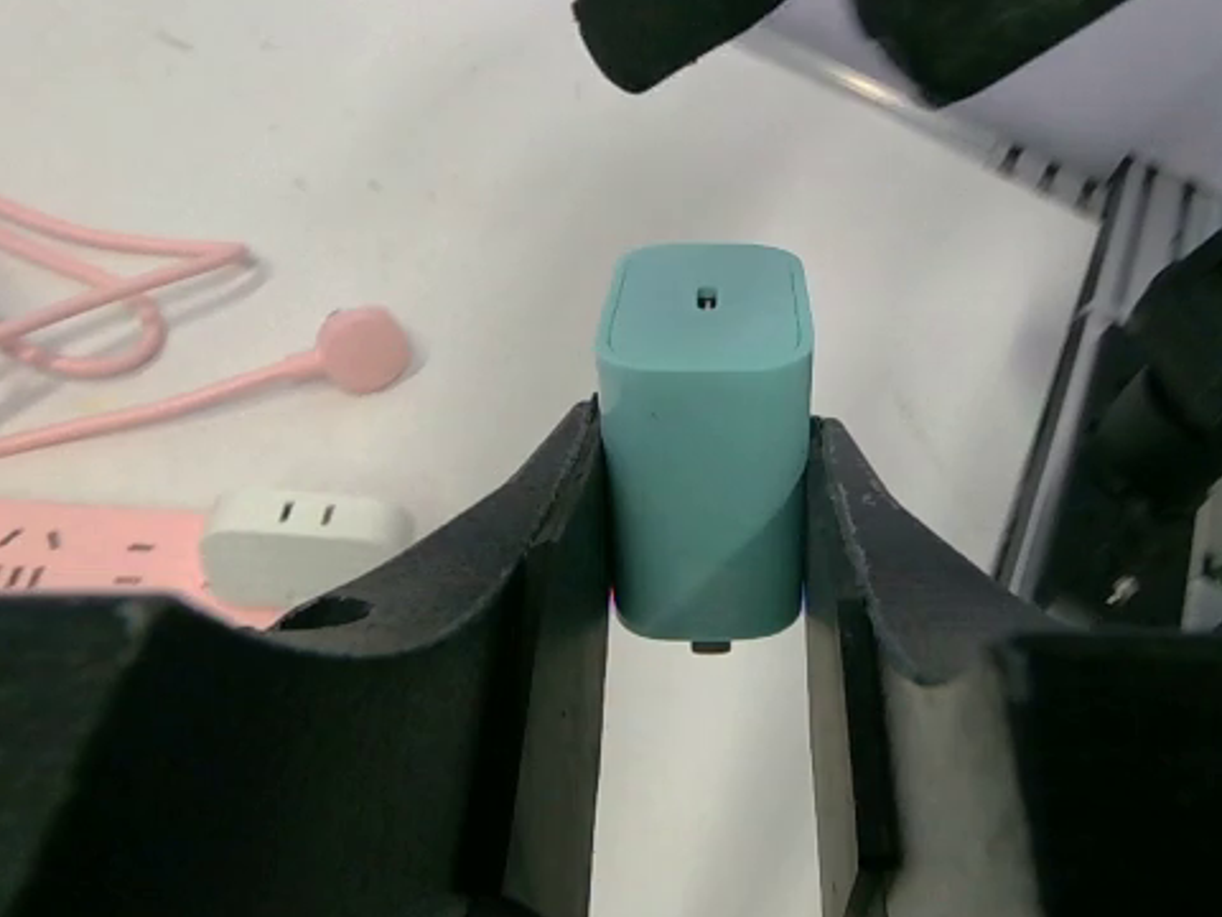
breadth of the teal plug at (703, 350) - 2.5 cm
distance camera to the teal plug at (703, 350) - 12.1 cm
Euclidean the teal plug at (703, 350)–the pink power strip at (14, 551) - 34.4 cm
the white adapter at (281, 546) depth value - 31.7 cm
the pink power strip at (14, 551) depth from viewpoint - 34.2 cm
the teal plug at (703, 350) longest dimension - 5.4 cm
